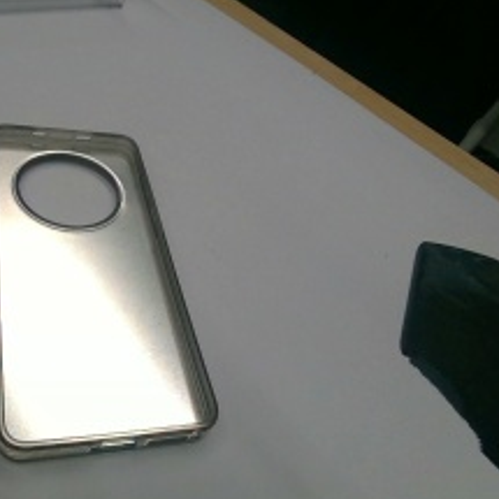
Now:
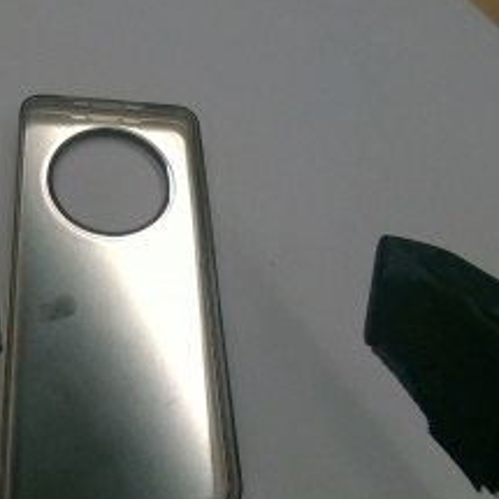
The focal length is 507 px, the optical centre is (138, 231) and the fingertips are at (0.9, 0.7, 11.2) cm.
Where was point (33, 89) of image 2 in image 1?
out of view
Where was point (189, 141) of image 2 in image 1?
[132, 163]
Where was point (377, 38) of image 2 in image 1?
[266, 102]
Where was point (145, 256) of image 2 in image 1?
[105, 244]
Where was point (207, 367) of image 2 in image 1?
[172, 323]
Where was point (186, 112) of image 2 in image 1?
[127, 140]
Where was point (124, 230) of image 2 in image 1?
[85, 225]
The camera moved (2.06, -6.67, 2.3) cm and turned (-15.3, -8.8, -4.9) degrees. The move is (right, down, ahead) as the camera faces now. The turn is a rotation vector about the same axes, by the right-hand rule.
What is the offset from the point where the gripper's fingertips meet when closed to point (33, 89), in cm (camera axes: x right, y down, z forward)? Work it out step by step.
In image 1: out of view, so can't triangulate
Depth by eye ≈ 23.6 cm
Right of the camera = (x - centre x) × depth / focal length = (33 - 138) × 23.6 / 507 = -4.9 cm
Down from the camera = (y - centre y) × depth / focal length = (89 - 231) × 23.6 / 507 = -6.6 cm
Offset = (right, down, depth) - fingertips = (-4.9, -6.6, 23.6) - (0.9, 0.7, 11.2) = (-5.8, -7.3, 12.4) cm
Would the fingertips close on that exact spot? no
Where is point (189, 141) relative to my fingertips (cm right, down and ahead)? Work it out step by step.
In image 1: (132, 163)
Lens distortion: small
Without the rotation = (132, 163) rotated by (15.3, 8.8, 4.9) degrees = (226, 18)
Disparity in y = 18 - 141 = -123 px
Pixels from centre = 18 - 231 = -213 px
Depth = (focal length × move down - pixels from centre × move ahead) / disparity = (507 × (-6.67) - (-213) × 2.3) / (-123) = (-3381.69 - (-489.9)) / (-123) = -2891.79 / (-123) = 23.5 cm
Right of the camera = (x - centre x) × depth / focal length = (189 - 138) × 23.5 / 507 = 2.4 cm
Down from the camera = (y - centre y) × depth / focal length = (141 - 231) × 23.5 / 507 = -4.2 cm
Offset = (right, down, depth) - fingertips = (2.4, -4.2, 23.5) - (0.9, 0.7, 11.2) = (1.5, -4.9, 12.3) cm
Would the fingertips close on that exact spot? no
